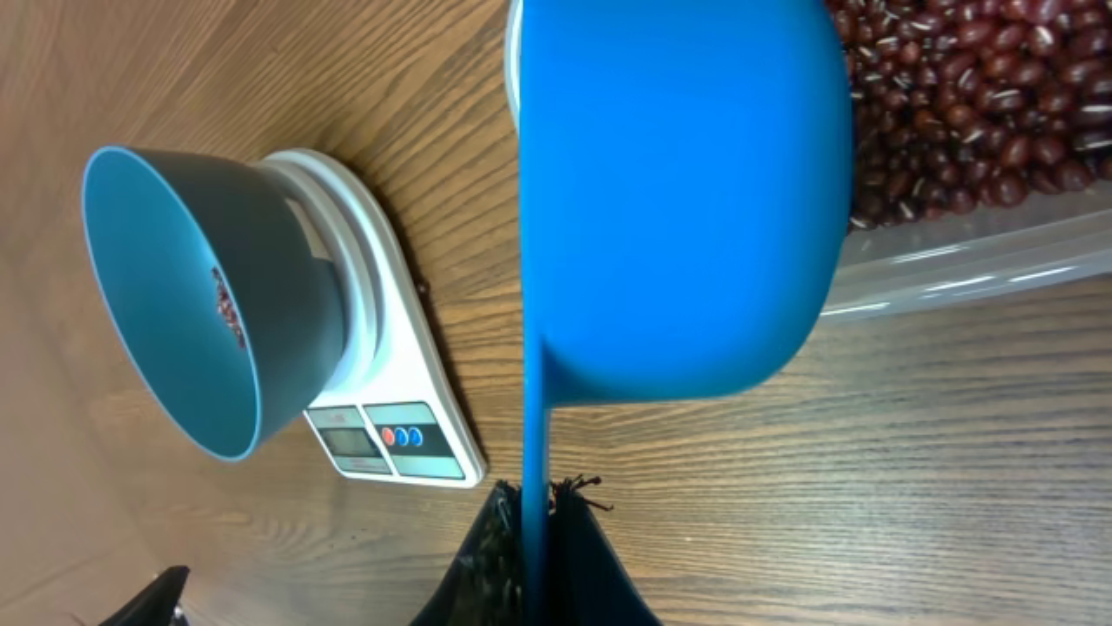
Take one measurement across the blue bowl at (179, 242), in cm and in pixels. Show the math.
True span ≈ 15.0 cm
Edges: (110, 146), (302, 411)
Span in the image = sqrt((302 - 110)^2 + (411 - 146)^2) = 327 px
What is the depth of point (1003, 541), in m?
0.193
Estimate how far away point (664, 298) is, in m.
0.086
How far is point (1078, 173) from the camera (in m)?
0.118
